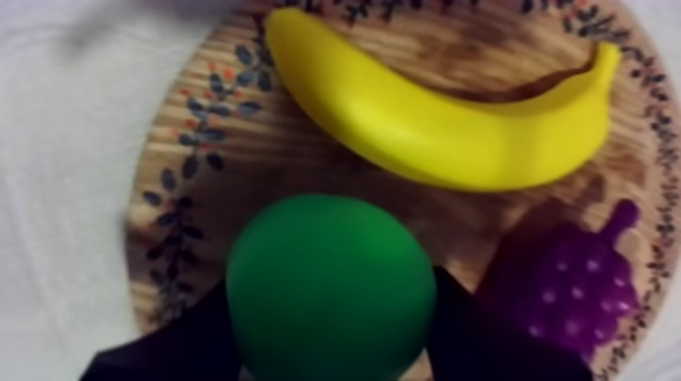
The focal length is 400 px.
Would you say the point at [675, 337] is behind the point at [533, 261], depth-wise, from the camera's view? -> Yes.
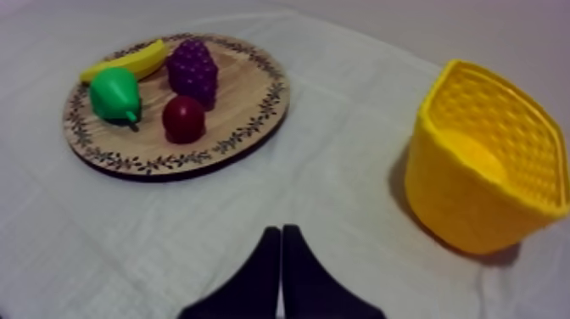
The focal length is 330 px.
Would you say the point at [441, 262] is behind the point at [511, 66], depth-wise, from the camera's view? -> No.
